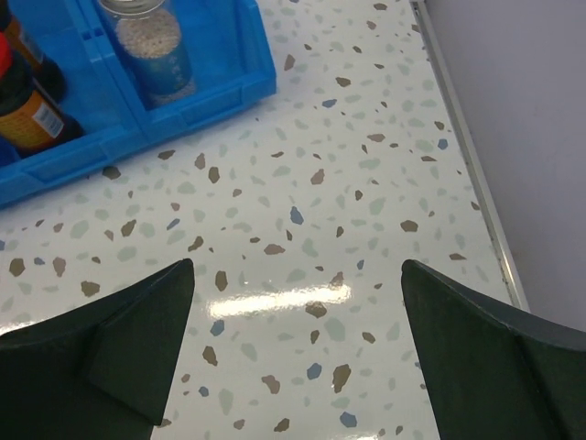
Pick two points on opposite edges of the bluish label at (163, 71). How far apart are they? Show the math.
Real span: about 5.3 cm
Edges: (138, 78), (189, 65)
Span in the image = sqrt((189 - 138)^2 + (78 - 65)^2) = 53 px
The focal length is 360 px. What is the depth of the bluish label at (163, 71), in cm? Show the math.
Depth = focal length * real span / span in the image = 360 * 5.3 / 53 = 36.0 cm
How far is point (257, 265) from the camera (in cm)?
36.9
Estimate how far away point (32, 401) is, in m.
0.064
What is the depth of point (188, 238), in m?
0.374
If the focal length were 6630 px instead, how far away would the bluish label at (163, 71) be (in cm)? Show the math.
Depth = focal length * real span / span in the image = 6630 * 5.3 / 53 = 663.0 cm
